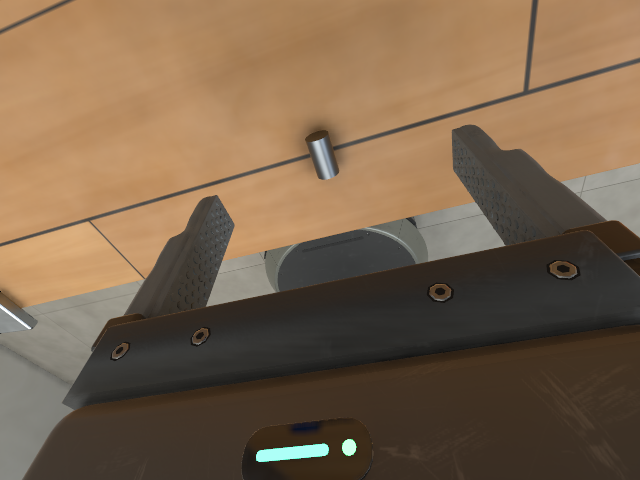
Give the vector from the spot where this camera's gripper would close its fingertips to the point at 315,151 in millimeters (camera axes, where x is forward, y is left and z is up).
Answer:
(52, 8, 30)

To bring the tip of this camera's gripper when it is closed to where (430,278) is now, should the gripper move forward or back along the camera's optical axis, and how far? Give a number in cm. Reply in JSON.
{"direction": "back", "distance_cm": 8.9}

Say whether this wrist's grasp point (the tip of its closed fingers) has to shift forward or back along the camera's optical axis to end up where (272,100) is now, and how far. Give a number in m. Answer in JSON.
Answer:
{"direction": "forward", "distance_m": 0.047}

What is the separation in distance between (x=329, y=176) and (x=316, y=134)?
0.094 feet

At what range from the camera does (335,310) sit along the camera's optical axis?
2.46 inches

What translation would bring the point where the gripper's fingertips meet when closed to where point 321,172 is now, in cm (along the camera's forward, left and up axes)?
(6.2, 0.4, 1.8)

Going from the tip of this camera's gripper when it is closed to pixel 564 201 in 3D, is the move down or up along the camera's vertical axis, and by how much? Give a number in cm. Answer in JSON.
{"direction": "down", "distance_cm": 1.8}

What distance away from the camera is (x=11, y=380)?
1.741 meters

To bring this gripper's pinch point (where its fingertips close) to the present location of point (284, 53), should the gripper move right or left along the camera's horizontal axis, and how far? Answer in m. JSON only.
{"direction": "left", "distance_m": 0.026}

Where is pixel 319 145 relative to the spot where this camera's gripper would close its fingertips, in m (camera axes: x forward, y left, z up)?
(0.049, 0.006, 0.032)

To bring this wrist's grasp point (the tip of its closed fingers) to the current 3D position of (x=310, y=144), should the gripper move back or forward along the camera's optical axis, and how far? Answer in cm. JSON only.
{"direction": "forward", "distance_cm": 5.0}

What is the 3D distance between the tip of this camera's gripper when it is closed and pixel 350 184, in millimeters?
88

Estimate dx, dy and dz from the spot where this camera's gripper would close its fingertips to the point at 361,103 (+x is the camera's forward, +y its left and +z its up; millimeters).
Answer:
(48, -21, 59)

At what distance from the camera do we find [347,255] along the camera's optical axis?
37.46 inches

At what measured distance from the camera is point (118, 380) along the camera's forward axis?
6.5cm

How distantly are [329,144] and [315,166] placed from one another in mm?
18

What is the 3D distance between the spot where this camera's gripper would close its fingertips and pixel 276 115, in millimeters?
82

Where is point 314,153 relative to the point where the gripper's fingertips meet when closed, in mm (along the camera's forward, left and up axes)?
(54, 9, 29)

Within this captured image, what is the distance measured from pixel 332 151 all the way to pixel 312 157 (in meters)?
0.014

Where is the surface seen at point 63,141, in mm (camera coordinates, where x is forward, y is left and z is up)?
(215, 176, 68)
